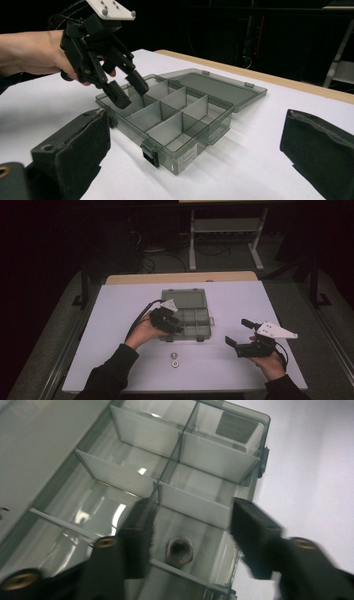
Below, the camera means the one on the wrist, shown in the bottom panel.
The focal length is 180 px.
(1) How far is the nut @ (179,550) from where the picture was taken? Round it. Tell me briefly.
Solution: I'd say 14 cm.
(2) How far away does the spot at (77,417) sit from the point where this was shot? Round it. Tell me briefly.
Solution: Somewhere near 19 cm.
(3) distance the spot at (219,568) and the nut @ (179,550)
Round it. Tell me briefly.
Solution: Approximately 4 cm.
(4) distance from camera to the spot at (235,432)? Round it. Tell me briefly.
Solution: The depth is 18 cm.
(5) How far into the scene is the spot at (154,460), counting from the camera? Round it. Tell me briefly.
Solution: Maybe 18 cm.
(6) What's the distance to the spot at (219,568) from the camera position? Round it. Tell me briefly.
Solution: Looks like 15 cm.
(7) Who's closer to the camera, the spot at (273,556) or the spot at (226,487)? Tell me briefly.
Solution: Going with the spot at (273,556).
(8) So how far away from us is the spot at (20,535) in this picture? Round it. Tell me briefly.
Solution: Roughly 11 cm.
